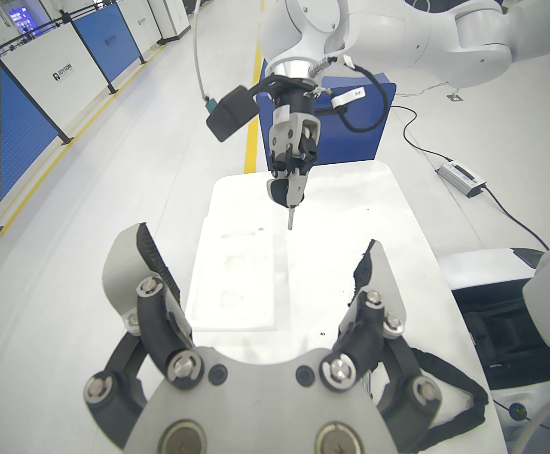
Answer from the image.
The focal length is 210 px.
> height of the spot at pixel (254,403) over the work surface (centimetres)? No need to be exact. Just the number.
41
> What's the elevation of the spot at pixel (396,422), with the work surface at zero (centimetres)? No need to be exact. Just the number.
40
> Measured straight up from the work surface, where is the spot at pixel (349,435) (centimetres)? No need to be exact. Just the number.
41
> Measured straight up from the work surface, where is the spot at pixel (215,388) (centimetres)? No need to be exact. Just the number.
41
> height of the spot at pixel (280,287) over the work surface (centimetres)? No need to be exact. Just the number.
0
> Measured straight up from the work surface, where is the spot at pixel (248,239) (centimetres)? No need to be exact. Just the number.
3
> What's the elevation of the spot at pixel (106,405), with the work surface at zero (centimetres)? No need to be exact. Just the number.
41
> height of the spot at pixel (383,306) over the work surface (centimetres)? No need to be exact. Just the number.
39
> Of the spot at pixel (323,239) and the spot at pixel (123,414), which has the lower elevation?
spot at pixel (323,239)
